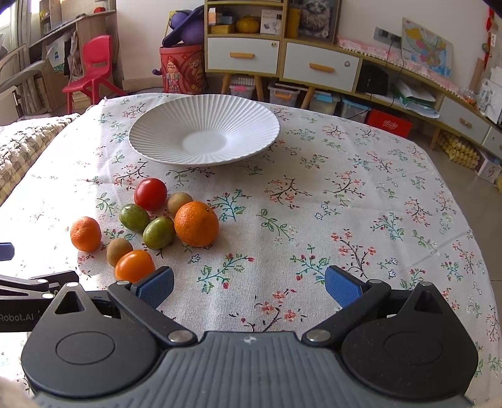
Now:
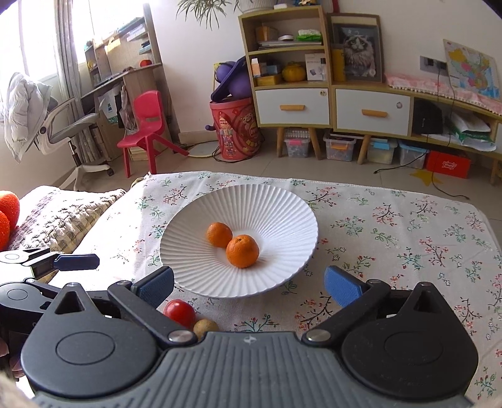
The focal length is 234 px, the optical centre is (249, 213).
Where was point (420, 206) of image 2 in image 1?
[364, 131]
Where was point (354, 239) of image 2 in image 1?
[307, 143]
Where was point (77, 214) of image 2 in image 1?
[33, 135]
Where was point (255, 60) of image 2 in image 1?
[212, 9]
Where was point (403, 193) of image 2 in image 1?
[349, 121]
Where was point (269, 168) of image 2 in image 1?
hidden
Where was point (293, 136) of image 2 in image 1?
[238, 83]
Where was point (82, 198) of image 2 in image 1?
[38, 122]
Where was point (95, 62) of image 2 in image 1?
[48, 11]
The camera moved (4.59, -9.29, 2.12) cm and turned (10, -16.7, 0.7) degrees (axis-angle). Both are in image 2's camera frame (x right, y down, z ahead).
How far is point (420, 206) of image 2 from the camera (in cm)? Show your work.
Match in image 1: (364, 131)
Lens distortion: too large to triangulate
Depth ≈ 34.1 cm
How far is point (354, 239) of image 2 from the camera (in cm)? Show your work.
Match in image 1: (307, 143)
Lens distortion: too large to triangulate
Depth ≈ 31.4 cm
